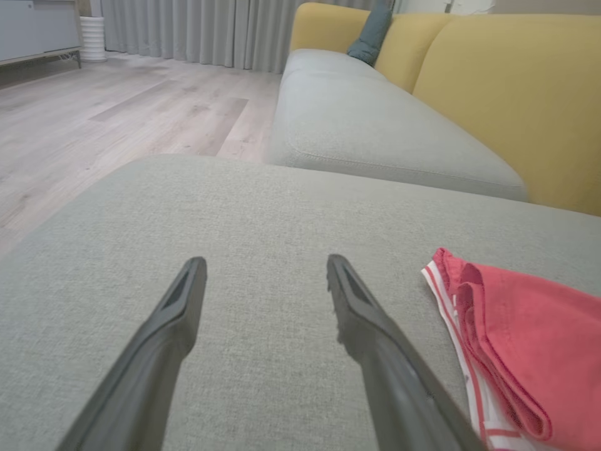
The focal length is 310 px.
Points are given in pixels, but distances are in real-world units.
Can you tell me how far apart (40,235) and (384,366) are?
34.1cm

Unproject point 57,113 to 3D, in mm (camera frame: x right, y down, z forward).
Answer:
(-1322, -620, 1522)

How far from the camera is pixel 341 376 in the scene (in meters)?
0.198

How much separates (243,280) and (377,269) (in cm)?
12.1

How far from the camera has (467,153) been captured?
2.420 ft

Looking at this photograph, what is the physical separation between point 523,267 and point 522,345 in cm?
15.0

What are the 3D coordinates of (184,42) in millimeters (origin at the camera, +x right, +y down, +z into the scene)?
(-1304, -2063, 3359)

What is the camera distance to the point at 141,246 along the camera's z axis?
0.864ft

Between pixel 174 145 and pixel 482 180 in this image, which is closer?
pixel 482 180

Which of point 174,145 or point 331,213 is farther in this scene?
point 174,145

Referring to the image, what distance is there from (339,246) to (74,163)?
124.9 centimetres

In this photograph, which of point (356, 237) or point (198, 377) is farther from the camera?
point (356, 237)

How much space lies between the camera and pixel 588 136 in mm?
648

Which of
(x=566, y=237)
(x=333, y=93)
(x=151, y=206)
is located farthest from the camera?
(x=333, y=93)

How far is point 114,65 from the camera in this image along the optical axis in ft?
9.054

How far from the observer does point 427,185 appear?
673mm

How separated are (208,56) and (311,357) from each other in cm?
398.1

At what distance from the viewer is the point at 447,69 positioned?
1291 mm

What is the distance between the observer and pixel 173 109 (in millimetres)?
1867

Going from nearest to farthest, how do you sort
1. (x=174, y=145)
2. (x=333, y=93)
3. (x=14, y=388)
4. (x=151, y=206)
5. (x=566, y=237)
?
(x=14, y=388) → (x=151, y=206) → (x=566, y=237) → (x=333, y=93) → (x=174, y=145)

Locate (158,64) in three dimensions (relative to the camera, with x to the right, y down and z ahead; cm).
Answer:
(-145.8, -165.8, 302.9)

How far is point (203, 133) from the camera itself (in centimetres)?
159.4
